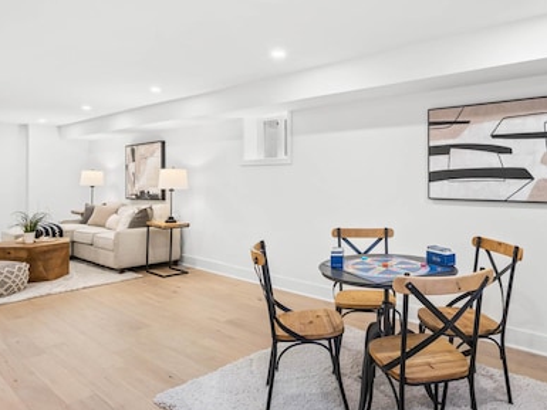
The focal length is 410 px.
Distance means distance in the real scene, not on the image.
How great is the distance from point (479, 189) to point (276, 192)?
242cm

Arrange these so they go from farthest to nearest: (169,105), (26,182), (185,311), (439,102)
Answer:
(26,182) > (169,105) > (185,311) > (439,102)

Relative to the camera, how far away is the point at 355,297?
2957 mm

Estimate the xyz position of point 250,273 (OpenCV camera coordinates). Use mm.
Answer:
(-254, 856, 5349)

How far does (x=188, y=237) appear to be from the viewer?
21.0 ft

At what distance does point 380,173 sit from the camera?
392 cm

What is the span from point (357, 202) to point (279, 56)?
1615 millimetres

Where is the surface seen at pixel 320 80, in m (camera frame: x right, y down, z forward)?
(0.46, -1.19, 3.80)

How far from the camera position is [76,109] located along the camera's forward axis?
6.63 m

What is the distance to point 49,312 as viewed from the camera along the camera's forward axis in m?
4.36

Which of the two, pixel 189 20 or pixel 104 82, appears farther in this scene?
pixel 104 82

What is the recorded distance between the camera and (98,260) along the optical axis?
6.31 m

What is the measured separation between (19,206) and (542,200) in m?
8.86

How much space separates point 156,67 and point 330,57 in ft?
5.58

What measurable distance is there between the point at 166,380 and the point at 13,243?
13.0 ft

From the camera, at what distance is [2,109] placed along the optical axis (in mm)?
6733

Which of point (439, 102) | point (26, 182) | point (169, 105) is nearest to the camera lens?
point (439, 102)

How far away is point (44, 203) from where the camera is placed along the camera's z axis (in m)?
8.68

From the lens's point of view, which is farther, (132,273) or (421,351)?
(132,273)

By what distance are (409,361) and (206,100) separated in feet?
13.3

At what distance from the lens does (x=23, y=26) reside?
313 cm

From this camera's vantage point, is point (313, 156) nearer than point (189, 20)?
No

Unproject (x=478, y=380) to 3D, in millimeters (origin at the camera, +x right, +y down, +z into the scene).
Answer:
(1323, 1133, 2551)
